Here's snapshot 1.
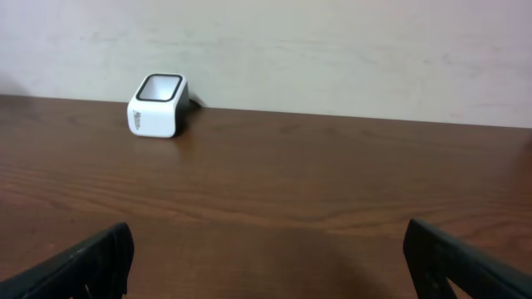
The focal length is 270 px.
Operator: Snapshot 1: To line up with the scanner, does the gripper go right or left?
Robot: left
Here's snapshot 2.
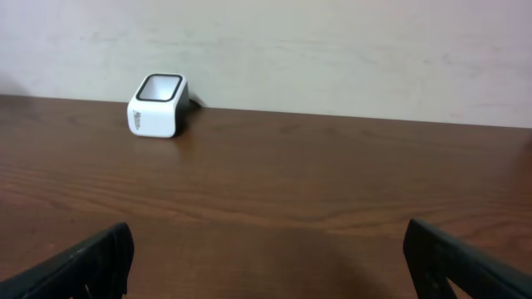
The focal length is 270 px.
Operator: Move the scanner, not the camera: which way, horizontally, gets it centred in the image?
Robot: right
